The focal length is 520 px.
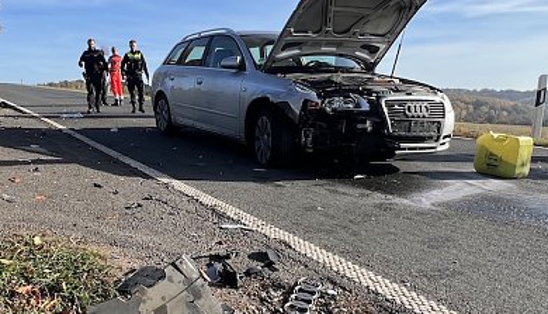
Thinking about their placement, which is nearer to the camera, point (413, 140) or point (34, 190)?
point (34, 190)

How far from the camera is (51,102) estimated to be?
60.0 ft

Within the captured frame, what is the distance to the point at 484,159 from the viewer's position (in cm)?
646

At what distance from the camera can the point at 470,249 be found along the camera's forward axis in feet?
11.2

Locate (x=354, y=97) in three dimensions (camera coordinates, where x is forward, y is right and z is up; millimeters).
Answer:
(5674, 795, 628)

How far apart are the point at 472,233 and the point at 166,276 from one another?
2.42m

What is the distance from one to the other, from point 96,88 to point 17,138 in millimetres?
6318

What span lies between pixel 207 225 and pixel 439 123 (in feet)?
11.3

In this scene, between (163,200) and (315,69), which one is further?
(315,69)

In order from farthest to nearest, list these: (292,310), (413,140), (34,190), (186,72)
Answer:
1. (186,72)
2. (413,140)
3. (34,190)
4. (292,310)

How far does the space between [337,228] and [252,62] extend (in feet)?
11.2

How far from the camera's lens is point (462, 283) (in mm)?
2820

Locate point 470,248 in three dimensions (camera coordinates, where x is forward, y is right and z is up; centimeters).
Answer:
(346, 113, -54)

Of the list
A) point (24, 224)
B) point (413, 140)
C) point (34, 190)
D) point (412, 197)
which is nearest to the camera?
point (24, 224)

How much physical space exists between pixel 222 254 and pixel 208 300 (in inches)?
32.7

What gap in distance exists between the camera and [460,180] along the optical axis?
5.97 meters

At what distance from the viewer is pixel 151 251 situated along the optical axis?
2799 millimetres

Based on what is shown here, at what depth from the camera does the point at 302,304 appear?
7.72 feet

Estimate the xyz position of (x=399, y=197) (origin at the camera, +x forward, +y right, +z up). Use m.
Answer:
(4.88, 1.05, -0.34)

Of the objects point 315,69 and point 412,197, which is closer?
point 412,197

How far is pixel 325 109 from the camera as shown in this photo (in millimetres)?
5557

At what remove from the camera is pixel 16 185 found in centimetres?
418

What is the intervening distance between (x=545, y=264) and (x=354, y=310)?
1434 mm
